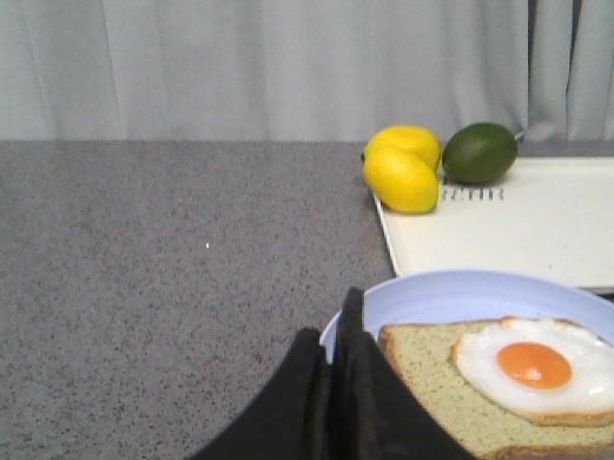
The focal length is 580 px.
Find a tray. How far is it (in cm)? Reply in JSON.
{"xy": [587, 224], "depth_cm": 55.4}
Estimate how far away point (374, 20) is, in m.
0.692
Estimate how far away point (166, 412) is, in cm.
34.2
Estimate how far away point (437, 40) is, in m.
0.710
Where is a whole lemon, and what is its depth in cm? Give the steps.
Position in the image: (398, 177)
Edges: (367, 153), (435, 207)
Apparent size = sqrt((435 - 367)**2 + (207 - 153)**2) = 87 px
Physical size ~ 8.4 cm
Depth = focal length * physical size / apparent size = 580 * 8.4 / 87 = 56.0 cm
